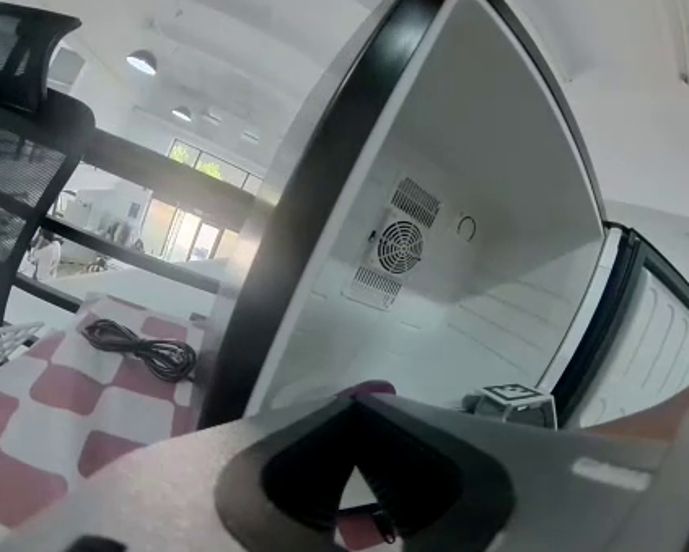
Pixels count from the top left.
Compared with the surface at [285, 256], is the fridge seen at [469, 241] closer to the camera?
No

I need the actual distance from the surface at [445, 204] to the fridge seen at [469, 241], not the on-screen one. I need it in centimetres.
9.8

Tell me the distance from the camera to the surface at [292, 354]. I need it in centimetres.
35.6

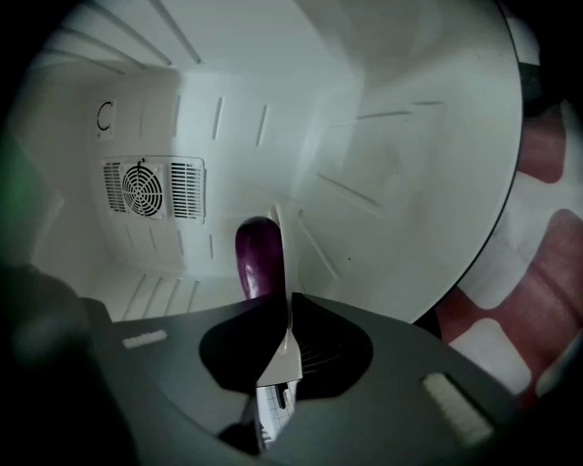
Compared with the surface at [412, 205], is the eggplant seen at [255, 255] closer to the camera?
No

I need the actual distance from the eggplant seen at [255, 255] to the surface at [329, 144], not the on-screen one. I need it in centimetres.
14.4

Tell me the distance from the camera to the surface at [390, 310]. I need it in centimetres.
7.3

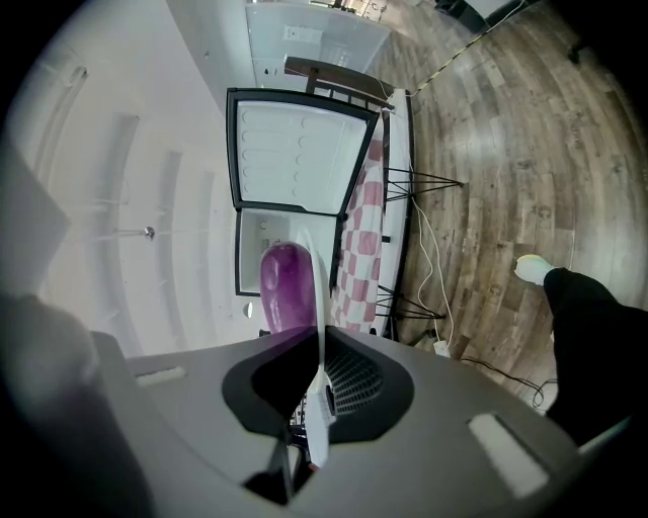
Compared with the surface at [199, 269], is the eggplant seen at [284, 287] closer to the camera?
Yes

I need the actual distance from the surface at [296, 209] to the eggplant seen at [284, 287], not the on-screen one. I need it in centimetres.
55.6

Tell me the distance from the camera to the surface at [215, 218]. I need it in centimetres.
342.8

